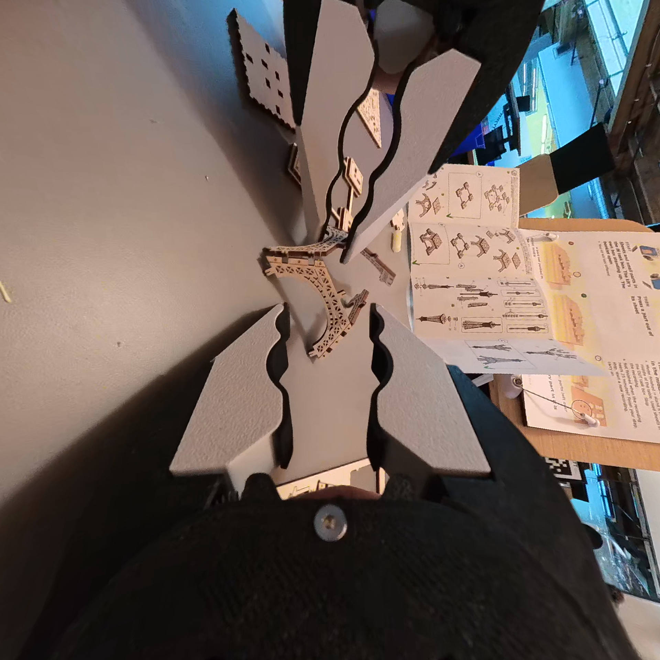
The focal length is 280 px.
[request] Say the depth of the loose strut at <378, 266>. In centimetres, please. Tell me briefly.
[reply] From the viewpoint of this photo, the loose strut at <378, 266> is 28.2 cm away.
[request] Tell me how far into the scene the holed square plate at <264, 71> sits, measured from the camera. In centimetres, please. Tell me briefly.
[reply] From the lens, the holed square plate at <264, 71> is about 16.2 cm away.
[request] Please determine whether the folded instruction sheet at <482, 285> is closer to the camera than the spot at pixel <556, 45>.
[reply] yes
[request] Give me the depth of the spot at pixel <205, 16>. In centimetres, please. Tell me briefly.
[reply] Measured from the camera, the spot at pixel <205, 16> is 13.3 cm away.
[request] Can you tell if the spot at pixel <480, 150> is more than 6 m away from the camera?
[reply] no
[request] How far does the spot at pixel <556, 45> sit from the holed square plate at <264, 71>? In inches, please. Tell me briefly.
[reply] From the holed square plate at <264, 71> to the spot at pixel <556, 45> it is 309.4 in.
